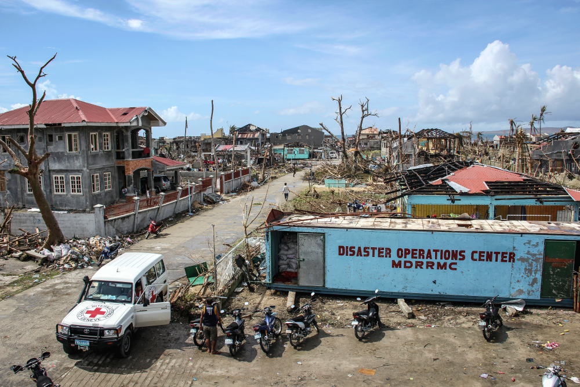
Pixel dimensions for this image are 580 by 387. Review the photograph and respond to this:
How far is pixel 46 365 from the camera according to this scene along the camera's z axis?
781 centimetres

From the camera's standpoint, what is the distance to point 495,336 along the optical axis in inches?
343

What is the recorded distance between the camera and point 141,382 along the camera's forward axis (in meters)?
7.30

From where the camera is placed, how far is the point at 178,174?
31.3 meters

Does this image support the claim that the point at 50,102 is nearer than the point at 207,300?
No

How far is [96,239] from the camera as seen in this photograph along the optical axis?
16391 millimetres

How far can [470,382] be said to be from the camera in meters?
7.04

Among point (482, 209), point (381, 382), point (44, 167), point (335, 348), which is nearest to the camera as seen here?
point (381, 382)

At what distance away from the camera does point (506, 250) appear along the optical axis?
9.89 m

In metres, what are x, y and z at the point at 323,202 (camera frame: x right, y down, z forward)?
(2.01, 0.56, 23.02)

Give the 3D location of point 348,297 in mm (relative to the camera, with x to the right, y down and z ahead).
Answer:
(1675, 2999, 10977)

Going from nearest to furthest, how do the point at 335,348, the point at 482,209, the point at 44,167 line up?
the point at 335,348 < the point at 482,209 < the point at 44,167

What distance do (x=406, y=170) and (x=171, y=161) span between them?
18240 mm

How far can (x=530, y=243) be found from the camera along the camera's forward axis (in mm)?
9789

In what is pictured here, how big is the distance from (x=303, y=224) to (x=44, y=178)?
18294 mm

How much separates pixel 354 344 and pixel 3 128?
76.6 feet

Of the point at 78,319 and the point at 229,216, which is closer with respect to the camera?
the point at 78,319

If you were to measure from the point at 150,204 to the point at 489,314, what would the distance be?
685 inches

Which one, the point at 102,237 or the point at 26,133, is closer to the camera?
the point at 102,237

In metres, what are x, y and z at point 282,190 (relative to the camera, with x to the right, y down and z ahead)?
(-0.71, -0.26, 34.62)

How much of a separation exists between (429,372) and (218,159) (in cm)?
5204

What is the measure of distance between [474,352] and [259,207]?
1953 centimetres

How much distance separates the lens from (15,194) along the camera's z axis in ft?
75.3
